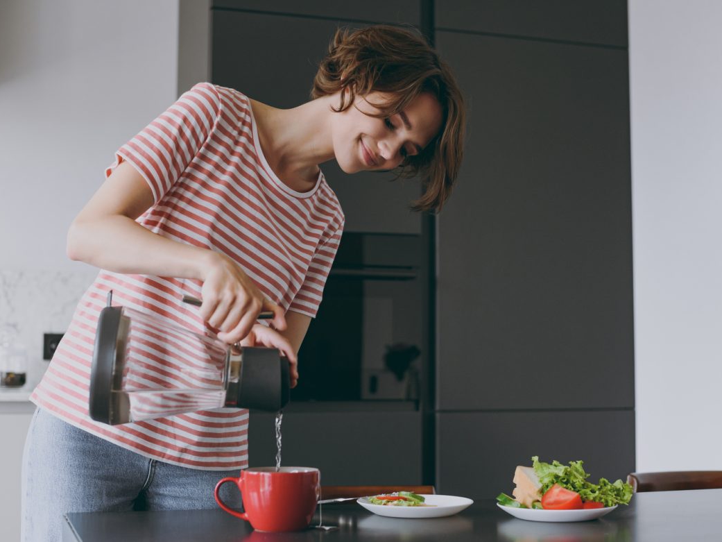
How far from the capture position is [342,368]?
9.38 feet

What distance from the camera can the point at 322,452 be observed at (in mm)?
2775

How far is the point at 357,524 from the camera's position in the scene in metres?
1.02

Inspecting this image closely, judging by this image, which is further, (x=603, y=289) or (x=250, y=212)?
(x=603, y=289)

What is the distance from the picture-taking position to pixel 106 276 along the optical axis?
3.92ft

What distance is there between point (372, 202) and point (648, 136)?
1131 millimetres

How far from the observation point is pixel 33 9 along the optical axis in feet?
9.17

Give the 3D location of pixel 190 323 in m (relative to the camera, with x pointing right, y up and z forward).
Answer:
(-0.24, -0.07, 1.16)

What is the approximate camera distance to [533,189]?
120 inches

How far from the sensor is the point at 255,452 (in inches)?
107

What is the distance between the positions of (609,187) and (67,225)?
2.02 m

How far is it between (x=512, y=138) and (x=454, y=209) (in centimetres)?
37

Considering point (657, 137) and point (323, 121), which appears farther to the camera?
point (657, 137)

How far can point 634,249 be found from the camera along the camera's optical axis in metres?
3.16

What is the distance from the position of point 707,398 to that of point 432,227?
1.12m

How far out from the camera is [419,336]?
2.92 meters

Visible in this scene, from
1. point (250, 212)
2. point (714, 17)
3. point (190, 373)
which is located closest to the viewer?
point (190, 373)

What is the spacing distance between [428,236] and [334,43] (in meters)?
1.68

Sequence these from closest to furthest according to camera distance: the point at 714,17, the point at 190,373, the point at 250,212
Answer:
the point at 190,373 → the point at 250,212 → the point at 714,17

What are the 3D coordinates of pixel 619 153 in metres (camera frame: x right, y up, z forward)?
(1.03, 0.47, 3.19)

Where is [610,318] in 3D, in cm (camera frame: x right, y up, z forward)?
(97, -19, 311)

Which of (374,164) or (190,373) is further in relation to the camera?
(374,164)

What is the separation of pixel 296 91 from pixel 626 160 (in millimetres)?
1340
